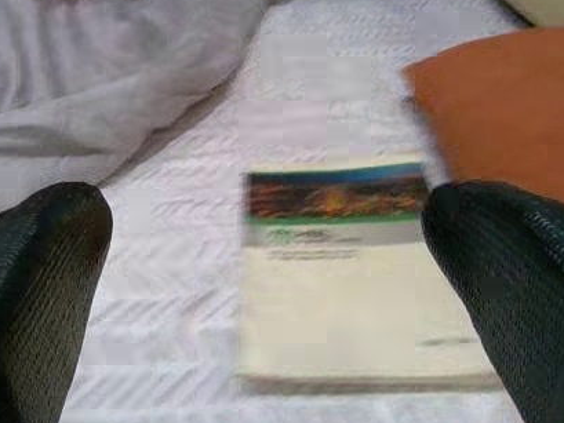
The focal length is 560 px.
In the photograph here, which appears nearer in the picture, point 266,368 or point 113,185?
point 266,368

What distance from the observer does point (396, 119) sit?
0.708m

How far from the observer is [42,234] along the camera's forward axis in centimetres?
7.4

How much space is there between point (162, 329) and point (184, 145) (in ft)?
0.917

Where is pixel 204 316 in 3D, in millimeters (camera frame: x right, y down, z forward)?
(-65, 88, 477)

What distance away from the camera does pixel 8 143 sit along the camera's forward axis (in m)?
0.560

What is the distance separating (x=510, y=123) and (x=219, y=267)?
301mm

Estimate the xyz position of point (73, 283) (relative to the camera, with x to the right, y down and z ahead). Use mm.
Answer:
(-31, 11, 82)

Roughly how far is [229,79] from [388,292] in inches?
17.67

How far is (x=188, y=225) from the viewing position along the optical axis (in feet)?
1.850

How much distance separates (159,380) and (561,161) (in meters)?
0.367

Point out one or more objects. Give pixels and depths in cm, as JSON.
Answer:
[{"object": "book", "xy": [349, 263], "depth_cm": 51.7}]

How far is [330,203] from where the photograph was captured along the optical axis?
22.92 inches

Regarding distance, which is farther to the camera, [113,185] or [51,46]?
[51,46]

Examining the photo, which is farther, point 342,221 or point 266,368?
point 342,221

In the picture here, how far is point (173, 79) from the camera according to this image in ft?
2.215

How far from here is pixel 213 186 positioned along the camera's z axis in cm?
61.3

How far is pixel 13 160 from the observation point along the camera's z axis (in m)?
0.554
